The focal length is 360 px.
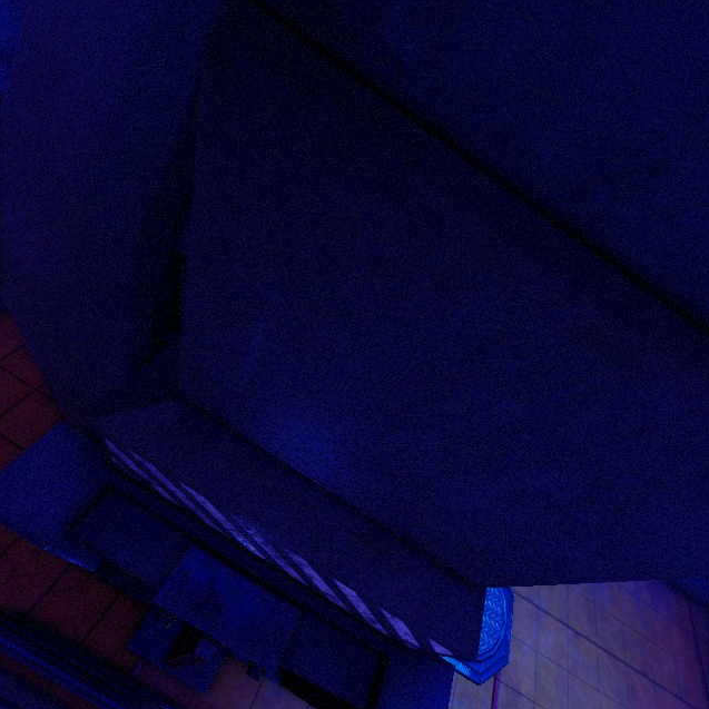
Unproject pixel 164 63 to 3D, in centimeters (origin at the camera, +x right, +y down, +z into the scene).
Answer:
(-115, -176, 216)

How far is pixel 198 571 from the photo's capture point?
114 inches

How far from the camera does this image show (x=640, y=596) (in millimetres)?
7898

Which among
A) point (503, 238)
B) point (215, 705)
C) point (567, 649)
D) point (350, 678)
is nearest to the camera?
point (503, 238)

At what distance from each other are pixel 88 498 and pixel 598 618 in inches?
364

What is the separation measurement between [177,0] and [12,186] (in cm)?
164

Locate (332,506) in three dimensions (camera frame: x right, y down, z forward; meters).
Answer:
(-0.14, 0.93, 2.18)

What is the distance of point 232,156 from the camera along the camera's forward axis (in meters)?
0.91

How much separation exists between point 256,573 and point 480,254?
313cm

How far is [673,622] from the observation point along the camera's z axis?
310 inches

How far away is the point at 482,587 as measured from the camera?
212 centimetres

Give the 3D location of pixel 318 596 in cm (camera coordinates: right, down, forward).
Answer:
(-30, 204, 302)

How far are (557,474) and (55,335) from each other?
389 centimetres

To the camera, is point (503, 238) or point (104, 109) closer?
point (503, 238)

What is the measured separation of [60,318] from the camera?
2930 mm

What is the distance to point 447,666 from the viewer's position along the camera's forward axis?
3.15 m

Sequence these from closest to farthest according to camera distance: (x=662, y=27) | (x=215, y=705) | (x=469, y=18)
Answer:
(x=662, y=27) → (x=469, y=18) → (x=215, y=705)

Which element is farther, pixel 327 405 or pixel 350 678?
pixel 350 678

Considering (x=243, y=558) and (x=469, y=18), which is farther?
(x=243, y=558)

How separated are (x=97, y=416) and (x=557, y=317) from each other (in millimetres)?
2503

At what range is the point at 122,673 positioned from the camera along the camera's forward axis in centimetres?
413

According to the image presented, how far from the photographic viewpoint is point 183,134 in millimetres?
2430

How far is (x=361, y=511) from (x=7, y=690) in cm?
485
